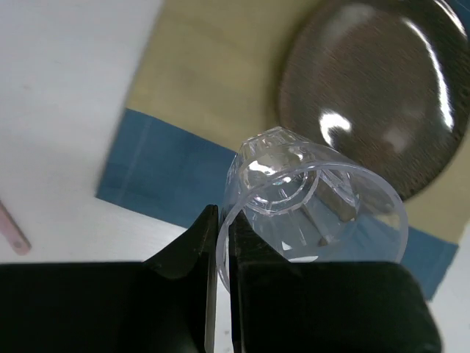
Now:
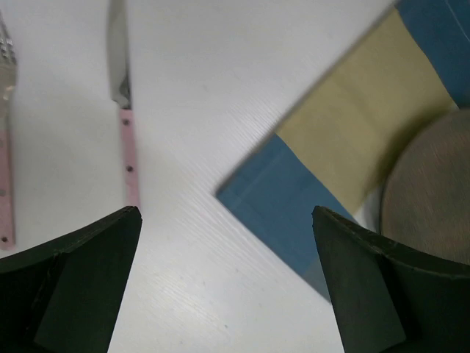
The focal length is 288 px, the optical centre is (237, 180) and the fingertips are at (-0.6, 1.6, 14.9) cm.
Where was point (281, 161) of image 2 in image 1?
[150, 133]
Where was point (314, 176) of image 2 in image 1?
[195, 136]
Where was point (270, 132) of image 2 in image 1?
[123, 108]
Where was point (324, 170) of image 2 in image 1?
[202, 125]
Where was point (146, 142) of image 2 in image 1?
out of view
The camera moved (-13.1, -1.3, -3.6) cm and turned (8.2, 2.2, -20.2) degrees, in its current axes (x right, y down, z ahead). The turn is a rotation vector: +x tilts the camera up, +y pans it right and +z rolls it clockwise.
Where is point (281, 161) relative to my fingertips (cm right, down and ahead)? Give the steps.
Same point in image 1: (150, 133)
Lens distortion: small
Corrected for the turn = (150, 133) rotated by (-8.2, -2.2, 20.2) degrees = (154, 145)
Parallax in x = 154 - 281 = -127 px
Pixels from centre = 154 - 237 = -83 px
Depth = (focal length × move right - pixels from centre × move ahead) / parallax = (288 × (-13.1) - (-83) × (-3.6)) / (-127) = (-3772.8 - 298.8) / (-127) = -4071.6 / (-127) = 32.1 cm
Right of the camera = (x - centre x) × depth / focal length = (281 - 237) × 32.1 / 288 = 4.9 cm
Down from the camera = (y - centre y) × depth / focal length = (161 - 180) × 32.1 / 288 = -2.1 cm
Offset = (right, down, depth) - fingertips = (4.9, -2.1, 32.1) - (-0.6, 1.6, 14.9) = (5.5, -3.7, 17.2) cm
Between the fingers? no
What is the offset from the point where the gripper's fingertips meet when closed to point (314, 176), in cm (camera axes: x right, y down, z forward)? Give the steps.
Same point in image 1: (195, 136)
Lens distortion: small
Corrected for the turn = (195, 136) rotated by (-8.2, -2.2, 20.2) degrees = (195, 163)
Parallax in x = 195 - 314 = -119 px
Pixels from centre = 195 - 237 = -42 px
Depth = (focal length × move right - pixels from centre × move ahead) / parallax = (288 × (-13.1) - (-42) × (-3.6)) / (-119) = (-3772.8 - 151.2) / (-119) = -3924 / (-119) = 33.0 cm
Right of the camera = (x - centre x) × depth / focal length = (314 - 237) × 33.0 / 288 = 8.8 cm
Down from the camera = (y - centre y) × depth / focal length = (176 - 180) × 33.0 / 288 = -0.5 cm
Offset = (right, down, depth) - fingertips = (8.8, -0.5, 33.0) - (-0.6, 1.6, 14.9) = (9.4, -2.1, 18.1) cm
Between the fingers? no
